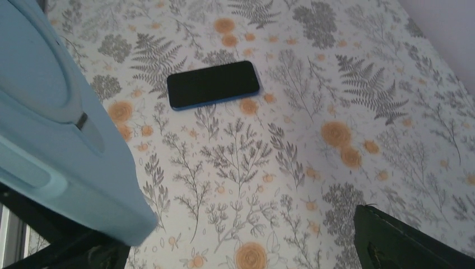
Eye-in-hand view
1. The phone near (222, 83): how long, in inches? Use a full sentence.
Tip to tip, the phone near (222, 83) measures about 5.7in.
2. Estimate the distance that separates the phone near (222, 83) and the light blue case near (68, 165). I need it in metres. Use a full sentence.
A straight line from the phone near (222, 83) to the light blue case near (68, 165) would be 0.344m long.
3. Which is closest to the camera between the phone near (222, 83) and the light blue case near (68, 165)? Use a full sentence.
Comparing how far the phone near (222, 83) and the light blue case near (68, 165) are from the camera, the nearer is the light blue case.
